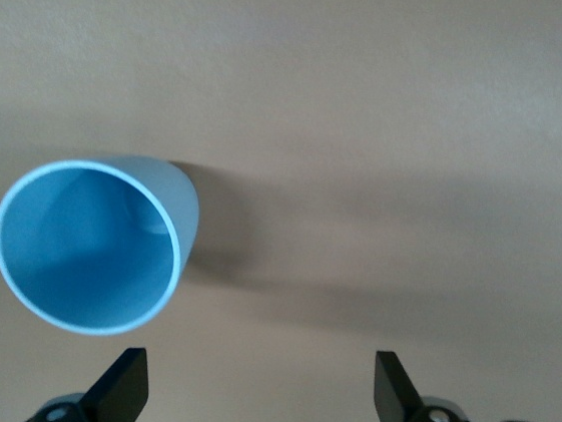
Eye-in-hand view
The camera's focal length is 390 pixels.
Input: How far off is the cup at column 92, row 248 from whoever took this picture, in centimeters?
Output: Approximately 23.2 centimeters.
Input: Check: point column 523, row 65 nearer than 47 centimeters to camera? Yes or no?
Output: Yes.
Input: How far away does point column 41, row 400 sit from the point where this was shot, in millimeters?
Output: Approximately 308 millimeters.
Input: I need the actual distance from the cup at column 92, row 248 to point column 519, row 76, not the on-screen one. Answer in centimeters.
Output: Approximately 29.0 centimeters.
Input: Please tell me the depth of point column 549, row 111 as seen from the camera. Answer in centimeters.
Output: Approximately 25.4 centimeters.
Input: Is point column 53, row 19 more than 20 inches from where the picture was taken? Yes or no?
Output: No.
